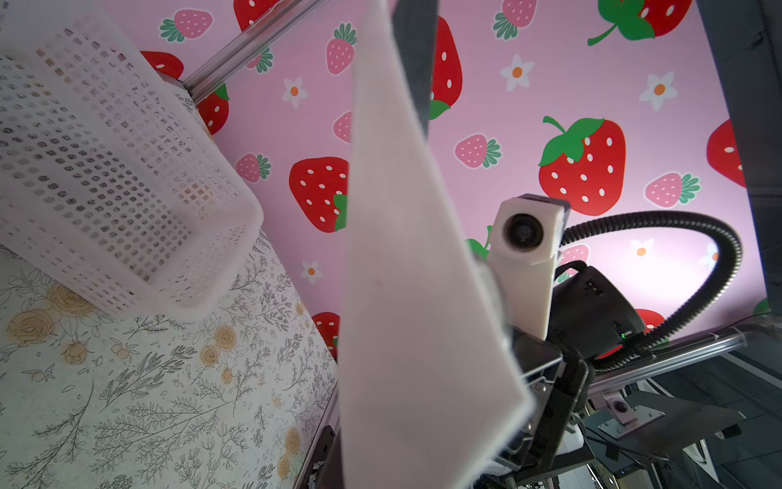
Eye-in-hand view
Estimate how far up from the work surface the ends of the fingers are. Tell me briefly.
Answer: The drop is 315 mm.
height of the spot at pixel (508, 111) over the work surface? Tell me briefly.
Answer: Its height is 582 mm.
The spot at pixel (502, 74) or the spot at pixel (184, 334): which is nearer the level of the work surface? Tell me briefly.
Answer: It's the spot at pixel (184, 334).
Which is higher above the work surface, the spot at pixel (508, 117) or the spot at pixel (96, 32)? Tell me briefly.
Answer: It's the spot at pixel (508, 117).
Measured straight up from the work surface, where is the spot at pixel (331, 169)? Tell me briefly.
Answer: Its height is 191 mm.
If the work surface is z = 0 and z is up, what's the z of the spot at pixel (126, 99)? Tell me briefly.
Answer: Its height is 55 mm.
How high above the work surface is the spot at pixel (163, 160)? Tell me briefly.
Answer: Its height is 31 mm.
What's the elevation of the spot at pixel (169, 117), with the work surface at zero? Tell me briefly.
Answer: It's 77 mm up.
